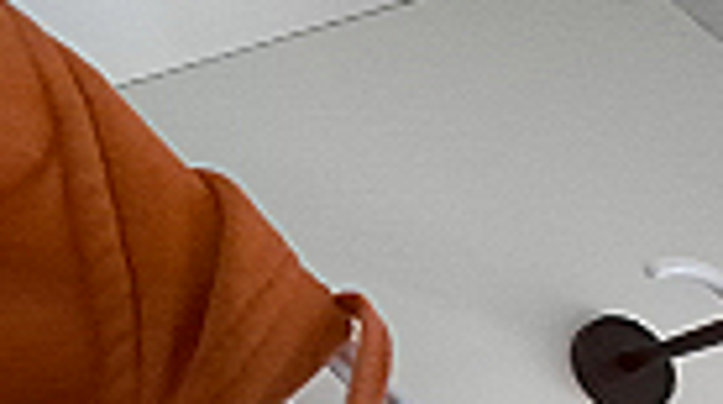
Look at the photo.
what depth is point 484,123 at
(A) 18 inches
(B) 5 inches
(C) 32 inches
(D) 10 inches
D
From the viewpoint of this shot, is point 416,275 under 20 inches away?
(A) No
(B) Yes
B
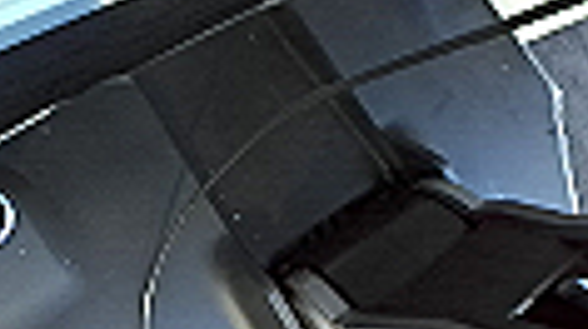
what depth is point 276,77 at
(A) 34 inches
(B) 57 inches
(C) 95 inches
(D) 20 inches
D
From the viewpoint of this shot, is point 67,266 under 30 inches away?
(A) No
(B) Yes
B
